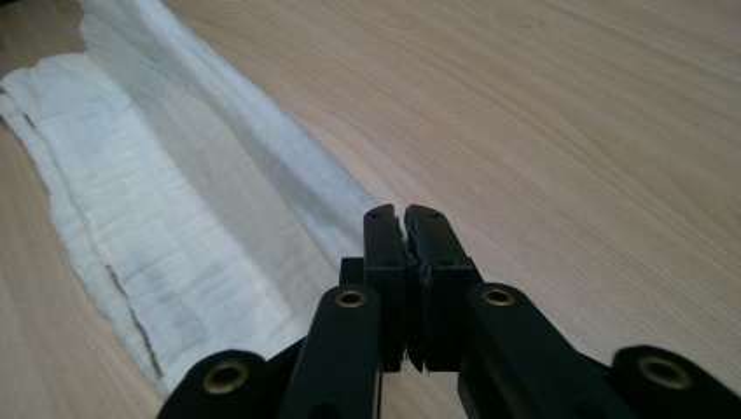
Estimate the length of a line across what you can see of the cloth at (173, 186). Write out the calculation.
True size: about 12.6 cm
Edge pixels: (81, 277), (265, 96)
Apparent size = sqrt((265 - 81)^2 + (277 - 96)^2) = 258 px
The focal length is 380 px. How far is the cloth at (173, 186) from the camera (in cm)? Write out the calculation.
Depth = focal length * true size / apparent size = 380 * 12.6 / 258 = 18.6 cm
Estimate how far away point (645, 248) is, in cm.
17.1
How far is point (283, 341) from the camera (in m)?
0.146
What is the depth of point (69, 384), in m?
0.143
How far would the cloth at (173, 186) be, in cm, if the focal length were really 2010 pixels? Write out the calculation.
Depth = focal length * true size / apparent size = 2010 * 12.6 / 258 = 98.2 cm
